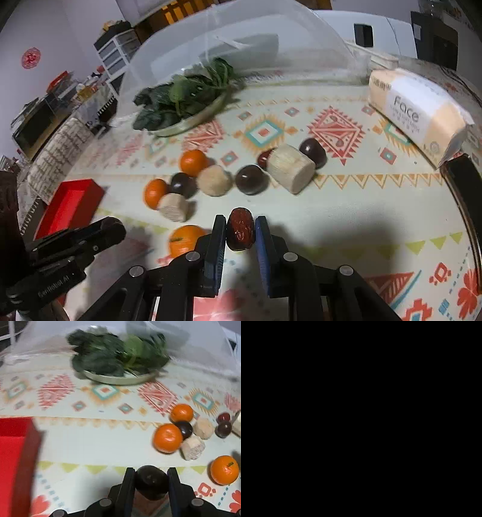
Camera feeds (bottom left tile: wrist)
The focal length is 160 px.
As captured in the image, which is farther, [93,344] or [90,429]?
[93,344]

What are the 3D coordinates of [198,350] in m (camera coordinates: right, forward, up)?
(0.199, 0.356, 0.190)

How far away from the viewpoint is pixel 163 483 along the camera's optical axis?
104mm

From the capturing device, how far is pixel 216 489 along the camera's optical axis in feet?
0.475

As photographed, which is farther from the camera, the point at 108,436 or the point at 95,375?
the point at 95,375

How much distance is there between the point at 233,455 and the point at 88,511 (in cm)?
21.3

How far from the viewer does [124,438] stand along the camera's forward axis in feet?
0.638

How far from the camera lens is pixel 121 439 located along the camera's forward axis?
0.634 ft

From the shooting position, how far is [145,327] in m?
0.316

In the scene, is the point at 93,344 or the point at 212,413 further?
the point at 93,344

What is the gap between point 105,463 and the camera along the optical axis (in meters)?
0.168

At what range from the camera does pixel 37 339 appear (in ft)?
1.177

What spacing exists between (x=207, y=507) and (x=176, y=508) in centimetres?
1.6

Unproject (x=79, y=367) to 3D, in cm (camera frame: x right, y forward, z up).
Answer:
(-7.5, 26.5, 9.1)

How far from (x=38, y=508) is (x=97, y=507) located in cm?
10.0

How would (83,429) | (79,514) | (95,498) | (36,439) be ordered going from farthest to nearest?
(83,429) → (36,439) → (95,498) → (79,514)

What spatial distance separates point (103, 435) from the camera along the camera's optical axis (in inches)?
7.73

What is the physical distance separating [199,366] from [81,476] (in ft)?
1.247

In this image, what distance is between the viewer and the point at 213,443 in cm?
19.5

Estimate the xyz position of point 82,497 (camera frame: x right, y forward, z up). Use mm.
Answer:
(-40, 139, -76)

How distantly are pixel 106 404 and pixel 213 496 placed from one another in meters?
0.194

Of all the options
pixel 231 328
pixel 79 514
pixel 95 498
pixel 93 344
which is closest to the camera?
pixel 79 514

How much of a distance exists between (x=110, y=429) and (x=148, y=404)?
0.259ft
